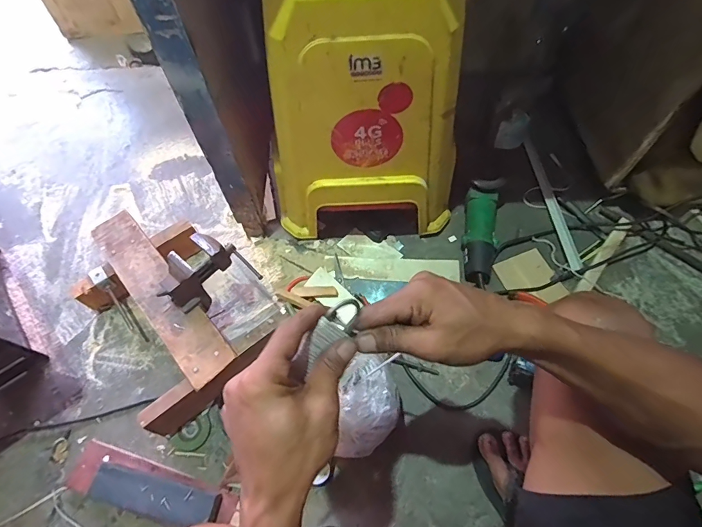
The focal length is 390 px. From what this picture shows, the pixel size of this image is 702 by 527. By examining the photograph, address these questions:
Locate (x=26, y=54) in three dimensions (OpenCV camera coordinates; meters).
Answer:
(-1.144, -0.738, 1.389)

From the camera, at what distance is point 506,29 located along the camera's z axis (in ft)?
2.952

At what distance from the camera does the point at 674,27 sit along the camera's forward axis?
0.619 metres

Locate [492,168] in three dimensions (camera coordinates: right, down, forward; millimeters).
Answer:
(333, -224, 925)

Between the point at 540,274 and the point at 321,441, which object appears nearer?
the point at 321,441

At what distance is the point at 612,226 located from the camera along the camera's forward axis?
85.7 centimetres

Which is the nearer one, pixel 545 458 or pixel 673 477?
pixel 673 477

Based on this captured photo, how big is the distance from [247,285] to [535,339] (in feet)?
2.082

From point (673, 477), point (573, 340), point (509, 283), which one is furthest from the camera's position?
point (509, 283)

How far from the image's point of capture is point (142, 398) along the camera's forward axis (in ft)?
2.361

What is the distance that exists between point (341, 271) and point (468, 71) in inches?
26.94

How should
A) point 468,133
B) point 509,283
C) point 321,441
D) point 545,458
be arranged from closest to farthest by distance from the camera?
point 321,441 → point 545,458 → point 509,283 → point 468,133

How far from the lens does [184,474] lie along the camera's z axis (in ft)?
2.171

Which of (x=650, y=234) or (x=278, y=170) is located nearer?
(x=278, y=170)

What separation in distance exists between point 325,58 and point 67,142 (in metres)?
0.854

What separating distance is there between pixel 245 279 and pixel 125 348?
263mm

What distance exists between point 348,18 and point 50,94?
103.9cm

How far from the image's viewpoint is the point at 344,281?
2.661 feet

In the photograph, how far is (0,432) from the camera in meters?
0.698

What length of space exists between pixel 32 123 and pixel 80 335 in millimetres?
665

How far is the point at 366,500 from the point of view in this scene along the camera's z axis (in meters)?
0.649

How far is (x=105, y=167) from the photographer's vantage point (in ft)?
3.218

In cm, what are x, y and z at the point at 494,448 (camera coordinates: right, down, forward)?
(23.8, 30.8, 65.6)
